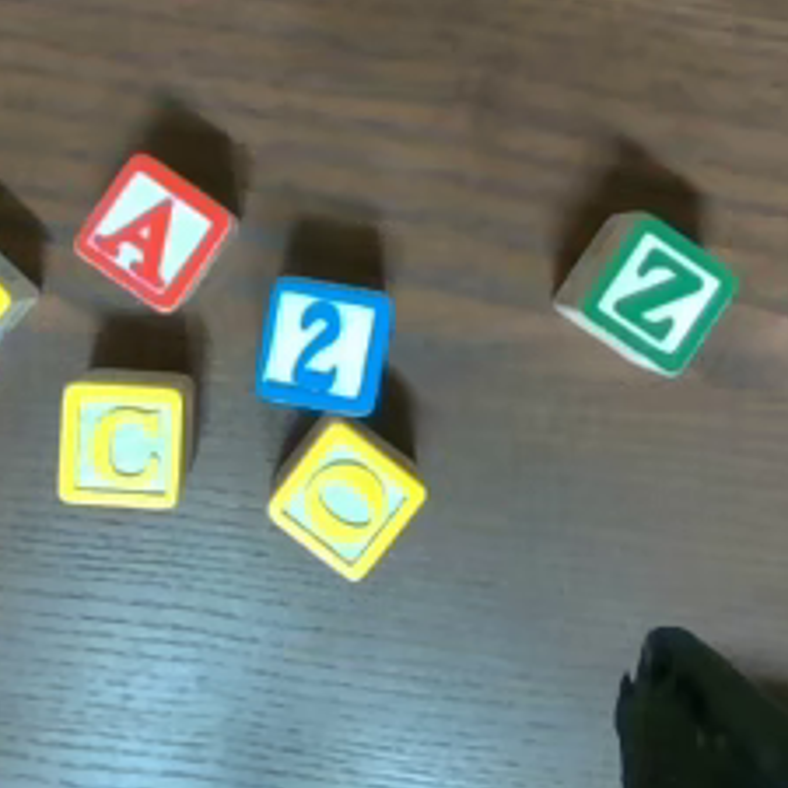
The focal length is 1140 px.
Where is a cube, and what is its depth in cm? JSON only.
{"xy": [152, 232], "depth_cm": 27.8}
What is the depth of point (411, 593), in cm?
31.1
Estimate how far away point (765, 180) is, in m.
0.30
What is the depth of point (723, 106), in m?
0.30
